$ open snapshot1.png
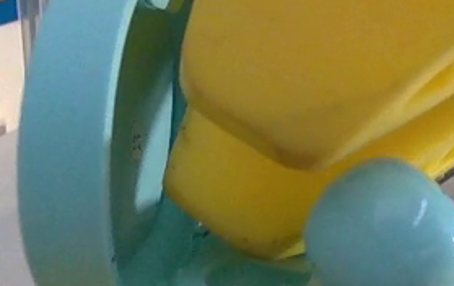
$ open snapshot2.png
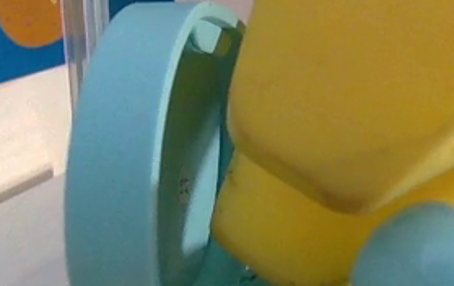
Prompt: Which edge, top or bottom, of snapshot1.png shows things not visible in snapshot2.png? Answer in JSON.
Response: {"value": "bottom"}

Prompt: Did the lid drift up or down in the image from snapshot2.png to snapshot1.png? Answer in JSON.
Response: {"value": "up"}

